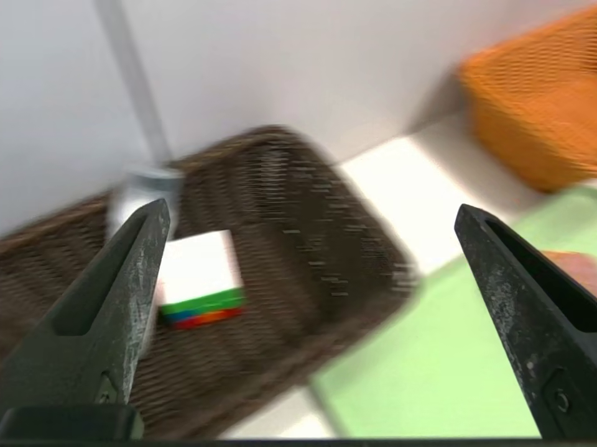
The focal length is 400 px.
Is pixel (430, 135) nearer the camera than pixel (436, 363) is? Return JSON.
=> {"answer": false}
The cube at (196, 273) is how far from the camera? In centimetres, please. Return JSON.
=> {"answer_cm": 32.7}
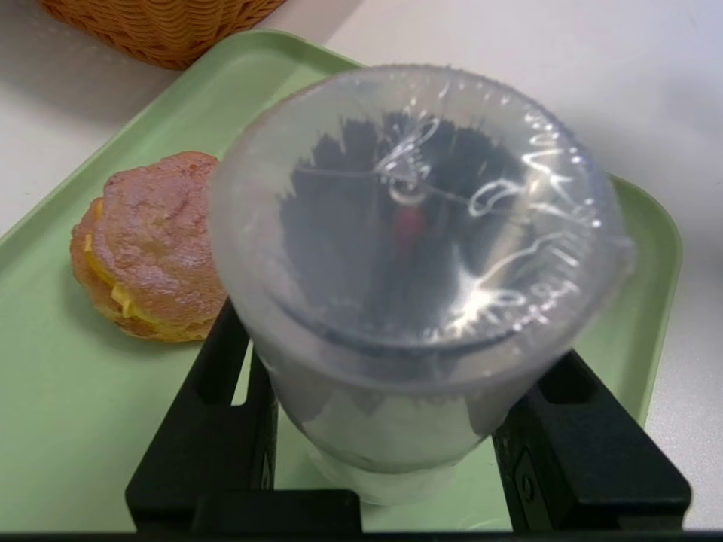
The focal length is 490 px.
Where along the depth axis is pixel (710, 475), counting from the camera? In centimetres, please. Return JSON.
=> {"answer_cm": 20.1}
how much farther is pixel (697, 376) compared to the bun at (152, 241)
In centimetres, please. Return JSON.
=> {"answer_cm": 6.5}
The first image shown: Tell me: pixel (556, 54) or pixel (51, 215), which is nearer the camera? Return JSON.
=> {"answer": "pixel (51, 215)"}
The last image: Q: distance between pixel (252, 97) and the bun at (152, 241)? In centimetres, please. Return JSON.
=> {"answer_cm": 14.5}
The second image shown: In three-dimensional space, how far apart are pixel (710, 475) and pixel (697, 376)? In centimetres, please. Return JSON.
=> {"answer_cm": 4.2}
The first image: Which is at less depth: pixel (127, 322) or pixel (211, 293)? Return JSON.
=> {"answer": "pixel (127, 322)"}
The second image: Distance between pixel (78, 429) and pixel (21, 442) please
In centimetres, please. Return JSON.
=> {"answer_cm": 2.1}
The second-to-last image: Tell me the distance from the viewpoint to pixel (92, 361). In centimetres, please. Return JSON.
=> {"answer_cm": 7.0}
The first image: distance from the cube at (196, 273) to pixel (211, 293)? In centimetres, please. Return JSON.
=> {"answer_cm": 2.2}
